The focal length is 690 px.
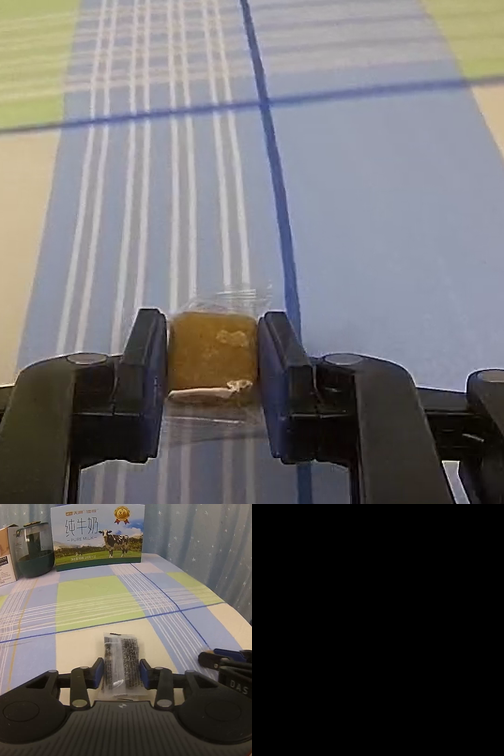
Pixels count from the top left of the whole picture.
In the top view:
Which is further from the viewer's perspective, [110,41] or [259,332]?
[110,41]

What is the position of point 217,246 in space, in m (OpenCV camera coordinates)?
(-0.010, -0.002, 0.202)

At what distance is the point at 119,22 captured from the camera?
0.936 ft

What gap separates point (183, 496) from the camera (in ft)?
0.505

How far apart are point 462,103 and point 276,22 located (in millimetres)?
86

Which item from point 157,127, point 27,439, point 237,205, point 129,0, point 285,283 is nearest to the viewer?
point 27,439

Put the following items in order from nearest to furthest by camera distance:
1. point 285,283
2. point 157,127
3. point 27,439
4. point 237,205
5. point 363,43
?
point 27,439, point 285,283, point 237,205, point 157,127, point 363,43

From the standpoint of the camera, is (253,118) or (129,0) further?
(129,0)

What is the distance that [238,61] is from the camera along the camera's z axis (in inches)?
10.29

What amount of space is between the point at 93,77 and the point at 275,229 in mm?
105

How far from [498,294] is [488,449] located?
0.366 ft

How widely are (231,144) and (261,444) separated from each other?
0.106m

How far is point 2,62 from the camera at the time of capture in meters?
0.270

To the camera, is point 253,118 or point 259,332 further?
point 253,118

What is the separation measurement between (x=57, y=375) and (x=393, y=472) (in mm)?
46

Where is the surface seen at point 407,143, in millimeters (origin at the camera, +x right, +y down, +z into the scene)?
(52, -35, 228)

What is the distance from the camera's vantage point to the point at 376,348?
0.583 ft

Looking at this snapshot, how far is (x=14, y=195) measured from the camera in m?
0.219

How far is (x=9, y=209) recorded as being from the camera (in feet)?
0.703

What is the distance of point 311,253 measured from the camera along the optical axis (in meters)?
0.199

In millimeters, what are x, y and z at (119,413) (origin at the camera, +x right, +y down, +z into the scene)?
(-17, 22, 90)

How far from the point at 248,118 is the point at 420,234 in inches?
2.94

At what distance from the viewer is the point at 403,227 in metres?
0.204
